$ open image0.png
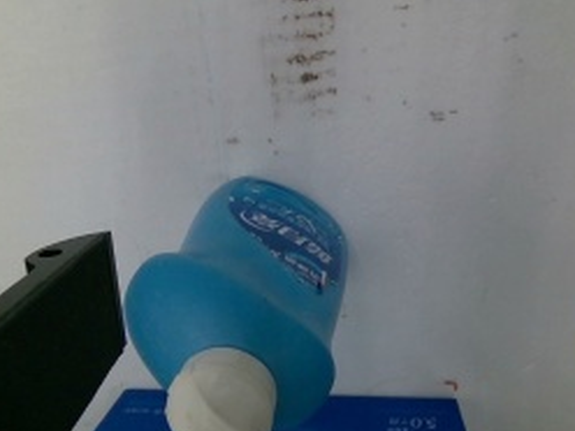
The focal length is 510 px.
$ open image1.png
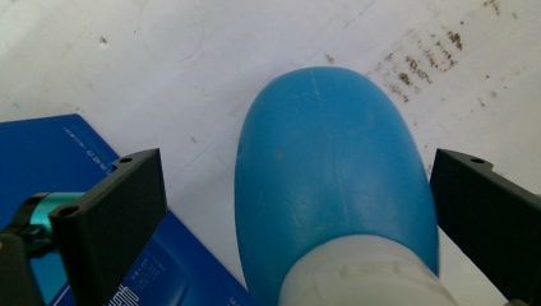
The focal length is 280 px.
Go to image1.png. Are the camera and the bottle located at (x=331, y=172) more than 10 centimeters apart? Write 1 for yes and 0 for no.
0
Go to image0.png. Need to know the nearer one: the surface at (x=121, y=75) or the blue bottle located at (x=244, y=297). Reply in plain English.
The blue bottle located at (x=244, y=297), by the look of it.
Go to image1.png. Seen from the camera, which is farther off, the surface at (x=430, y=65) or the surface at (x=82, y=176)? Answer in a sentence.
The surface at (x=430, y=65) is the more distant one.
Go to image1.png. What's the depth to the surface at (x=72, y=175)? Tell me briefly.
Close to 17.7 centimeters.
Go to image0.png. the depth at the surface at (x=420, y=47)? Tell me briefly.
Approximately 29.1 centimeters.
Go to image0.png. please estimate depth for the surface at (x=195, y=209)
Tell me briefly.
Estimated at 33.4 centimeters.
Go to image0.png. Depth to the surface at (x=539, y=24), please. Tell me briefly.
28.0 centimeters, roughly.
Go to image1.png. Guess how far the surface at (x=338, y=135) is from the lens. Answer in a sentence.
The depth is 6.5 centimeters.
